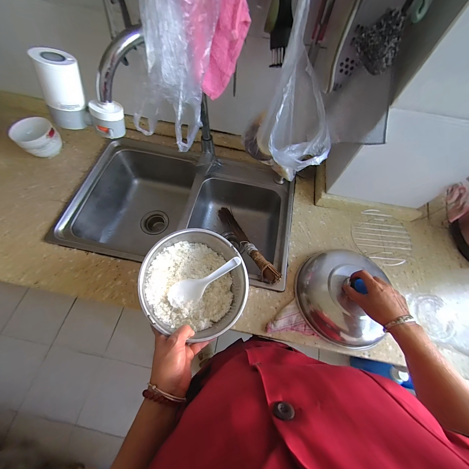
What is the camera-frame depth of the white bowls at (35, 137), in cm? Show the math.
Edge pixels: (8, 136), (61, 136)
True size parallel to the image plane ≈ 17.7 cm
Apparent size = 61 - 8 = 53 px
Focal length ≈ 210 px
Distance = focal length * true size / apparent size = 210 * 17.7 / 53 = 70.1 cm
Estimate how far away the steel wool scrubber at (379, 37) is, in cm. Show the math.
Edge pixels: (393, 8), (373, 75)
True size parallel to the image plane ≈ 11.6 cm
Apparent size = sqrt((393 - 373)^2 + (75 - 8)^2) = 70 px
Distance = focal length * true size / apparent size = 210 * 11.6 / 70 = 34.8 cm
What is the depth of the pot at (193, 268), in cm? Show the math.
Edge pixels: (193, 229), (193, 343)
True size parallel to the image plane ≈ 24.2 cm
Apparent size = 343 - 229 = 114 px
Distance = focal length * true size / apparent size = 210 * 24.2 / 114 = 44.6 cm
